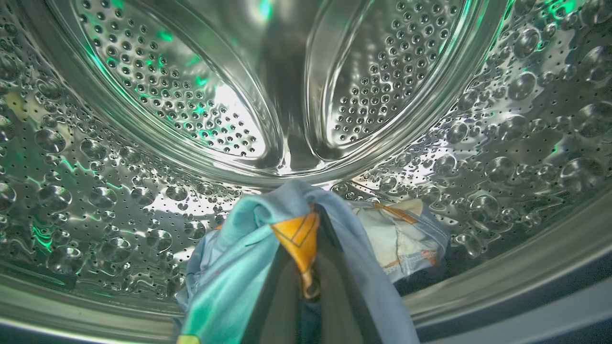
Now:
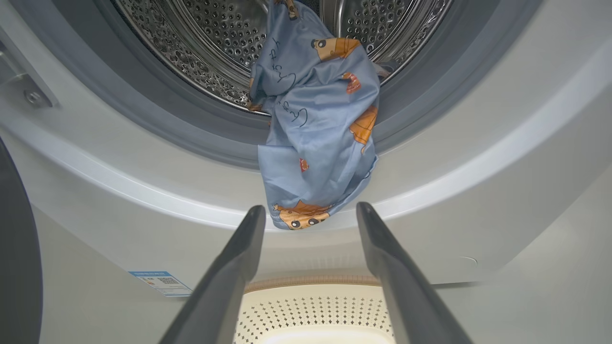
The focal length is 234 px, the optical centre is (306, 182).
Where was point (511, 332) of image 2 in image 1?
out of view
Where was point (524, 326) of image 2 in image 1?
out of view
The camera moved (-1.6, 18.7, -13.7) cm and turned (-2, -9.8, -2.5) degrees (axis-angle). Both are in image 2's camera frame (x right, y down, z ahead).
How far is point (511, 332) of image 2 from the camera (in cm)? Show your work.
Same point in image 1: out of view, so can't triangulate
Depth ≈ 40.1 cm
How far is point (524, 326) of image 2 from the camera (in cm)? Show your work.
Same point in image 1: out of view, so can't triangulate
Depth ≈ 40.8 cm
